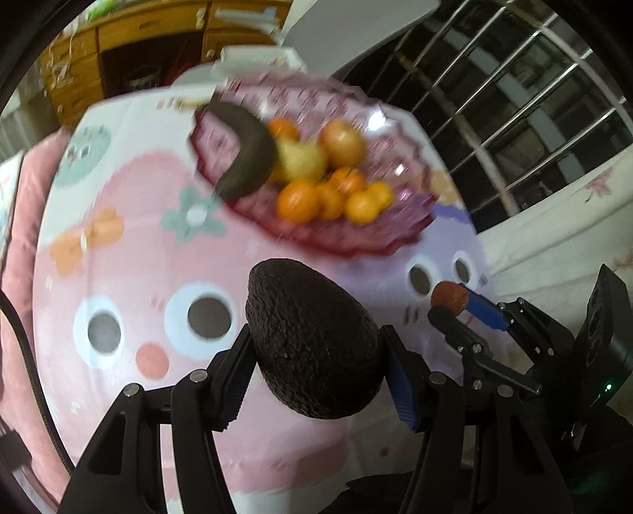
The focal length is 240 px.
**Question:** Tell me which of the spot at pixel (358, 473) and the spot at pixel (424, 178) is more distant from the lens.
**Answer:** spot at pixel (424, 178)

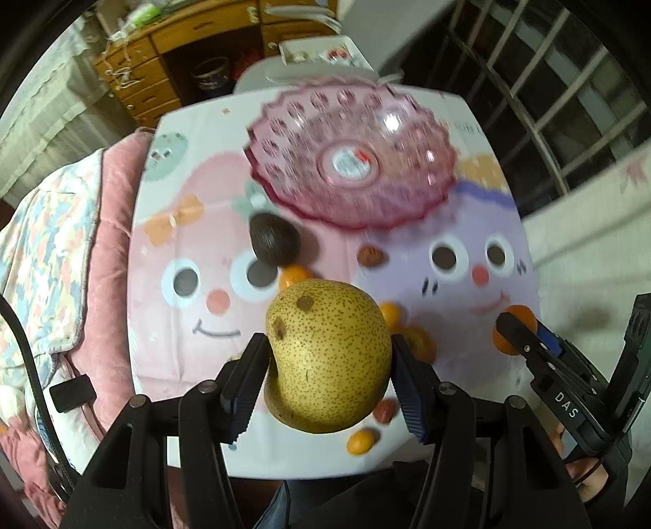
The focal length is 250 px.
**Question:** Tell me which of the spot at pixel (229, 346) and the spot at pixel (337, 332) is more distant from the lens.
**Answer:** spot at pixel (229, 346)

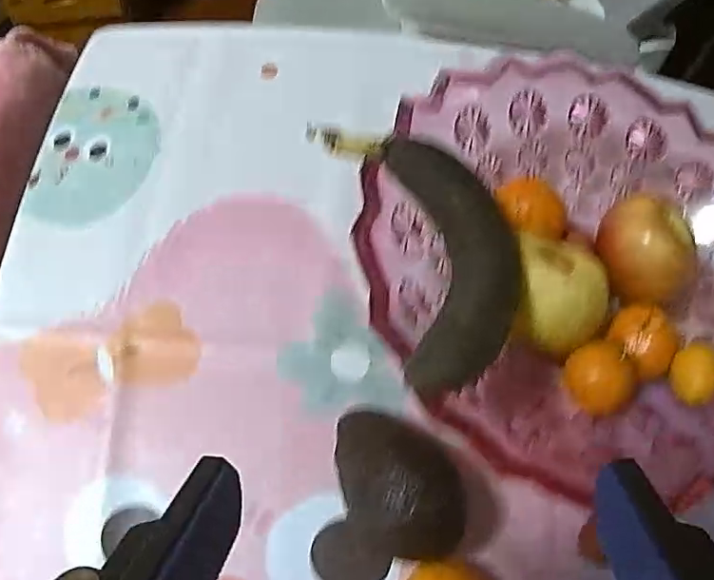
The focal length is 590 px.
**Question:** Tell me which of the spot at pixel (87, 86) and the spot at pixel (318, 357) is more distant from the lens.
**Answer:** spot at pixel (87, 86)

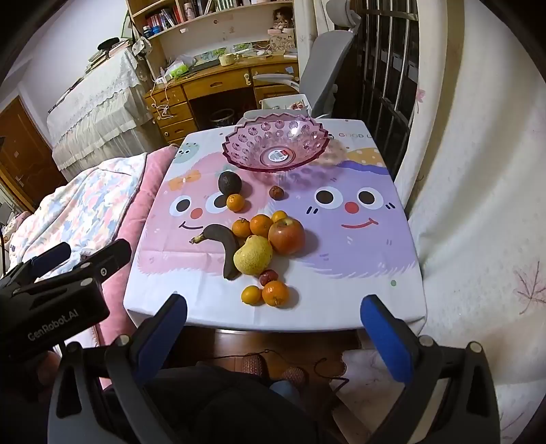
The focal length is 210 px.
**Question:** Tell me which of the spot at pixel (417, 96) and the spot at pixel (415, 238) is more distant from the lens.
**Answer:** spot at pixel (415, 238)

